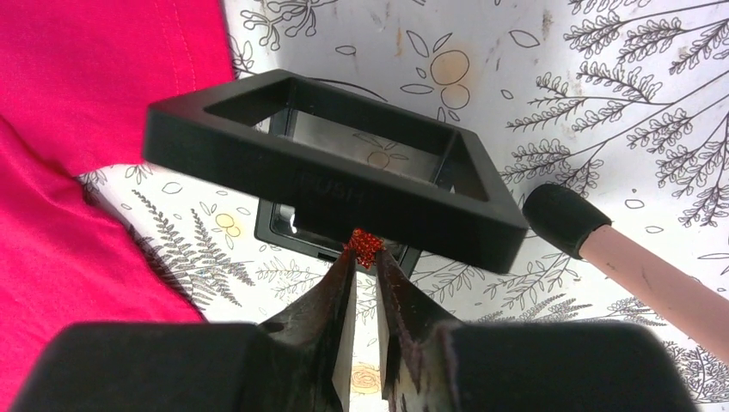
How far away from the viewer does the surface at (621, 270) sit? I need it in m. 0.109
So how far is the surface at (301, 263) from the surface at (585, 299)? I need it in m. 0.131
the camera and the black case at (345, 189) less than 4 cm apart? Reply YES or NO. NO
